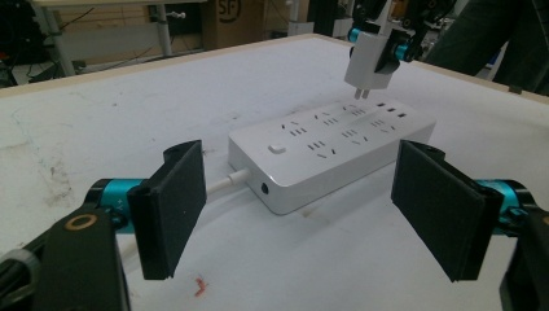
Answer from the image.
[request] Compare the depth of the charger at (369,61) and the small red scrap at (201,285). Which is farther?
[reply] charger
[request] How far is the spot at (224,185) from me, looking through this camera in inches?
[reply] 9
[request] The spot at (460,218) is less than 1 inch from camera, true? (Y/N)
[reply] N
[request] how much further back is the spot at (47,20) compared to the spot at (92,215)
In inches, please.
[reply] 52
